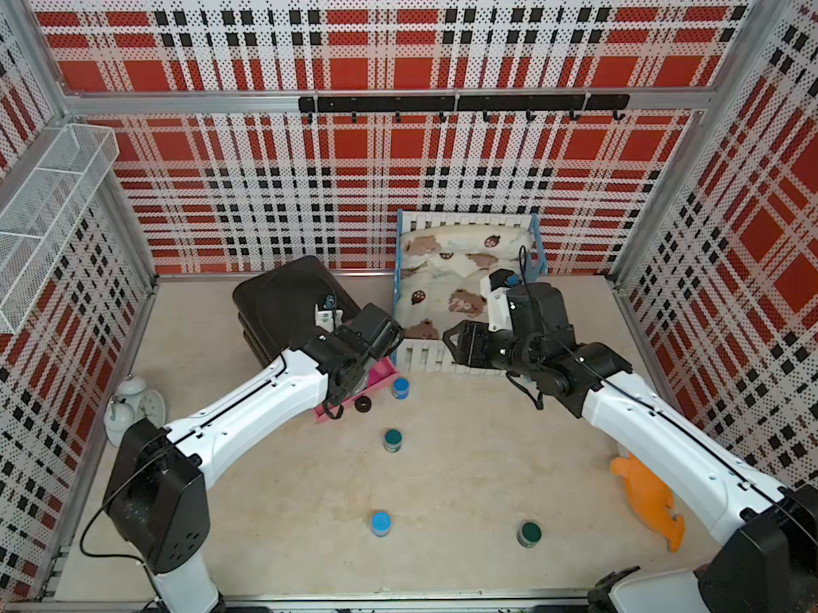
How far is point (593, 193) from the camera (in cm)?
110.3
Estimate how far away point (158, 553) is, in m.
0.451
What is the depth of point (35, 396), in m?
0.855
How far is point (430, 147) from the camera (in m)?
1.022
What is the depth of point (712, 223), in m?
0.951
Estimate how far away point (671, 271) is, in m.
1.086
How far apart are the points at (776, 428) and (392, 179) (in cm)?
82.8
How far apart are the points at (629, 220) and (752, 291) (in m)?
0.346
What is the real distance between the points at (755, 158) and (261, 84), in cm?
87.2
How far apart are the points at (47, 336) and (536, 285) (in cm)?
83.2
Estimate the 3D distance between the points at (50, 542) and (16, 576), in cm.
8.1
